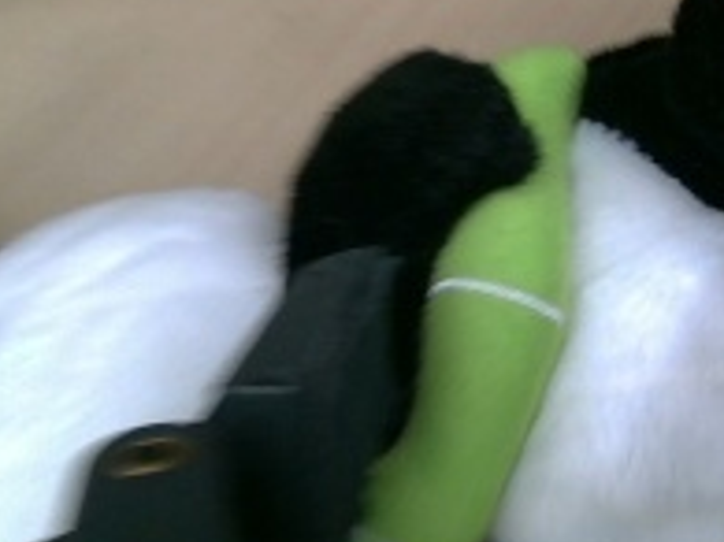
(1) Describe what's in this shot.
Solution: A blurry close-up of a dark gripper finger next to what looks like a black and white plush toy with a long green piece, against a tan background.
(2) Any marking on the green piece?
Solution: Yes, a thin white line runs across it.
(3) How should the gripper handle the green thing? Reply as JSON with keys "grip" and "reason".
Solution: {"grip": "gentle pinch across its narrow width", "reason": "it looks soft and lies right against fuzzy black and white material"}
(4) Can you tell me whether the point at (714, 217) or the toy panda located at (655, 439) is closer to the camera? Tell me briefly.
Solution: It's the toy panda located at (655, 439).
